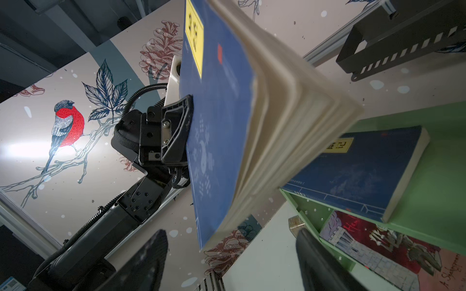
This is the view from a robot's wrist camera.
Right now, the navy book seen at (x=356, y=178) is 20.6 centimetres from the gripper tips.
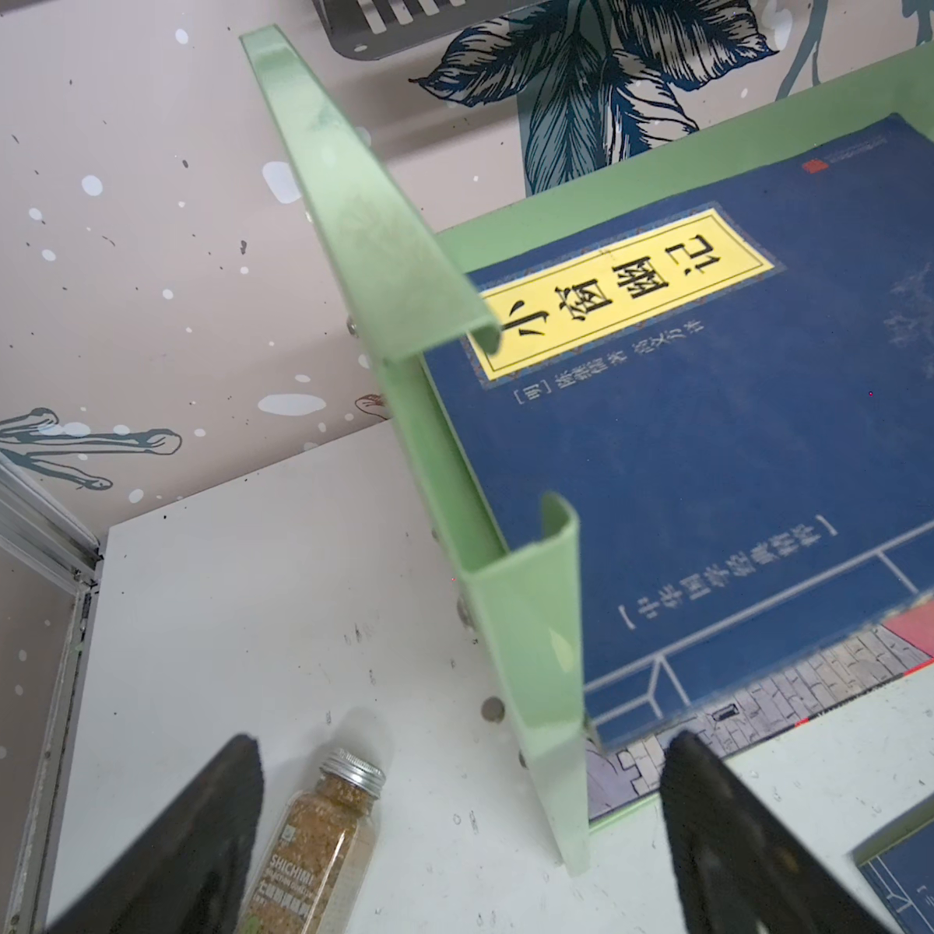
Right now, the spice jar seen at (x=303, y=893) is 26.8 centimetres from the gripper tips.
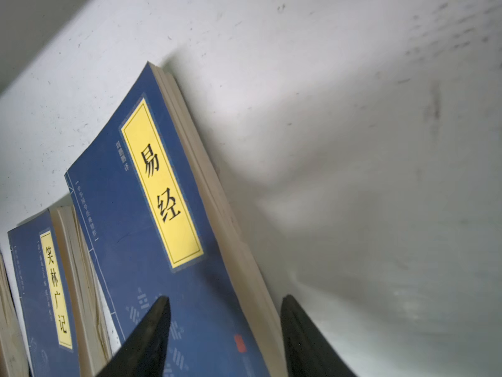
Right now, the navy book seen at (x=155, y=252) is 6.0 centimetres from the gripper tips.
